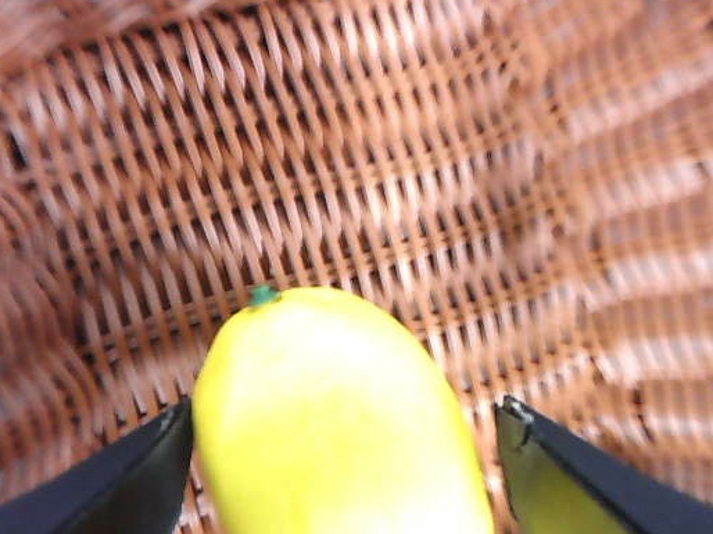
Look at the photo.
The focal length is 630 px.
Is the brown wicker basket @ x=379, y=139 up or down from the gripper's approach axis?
Up

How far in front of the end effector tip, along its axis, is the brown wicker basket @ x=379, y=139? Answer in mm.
75 millimeters

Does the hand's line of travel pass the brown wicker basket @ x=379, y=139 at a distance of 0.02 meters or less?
No

